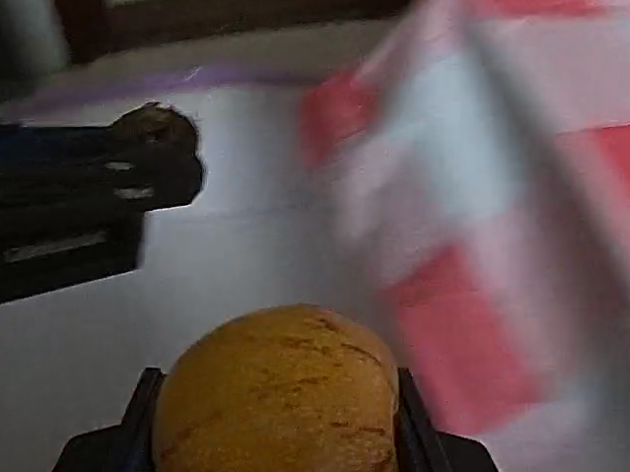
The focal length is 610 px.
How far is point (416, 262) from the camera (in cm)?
19.1
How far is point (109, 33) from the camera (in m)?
1.401
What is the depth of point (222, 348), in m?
0.103
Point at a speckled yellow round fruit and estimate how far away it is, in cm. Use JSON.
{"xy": [273, 452], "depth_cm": 9.1}
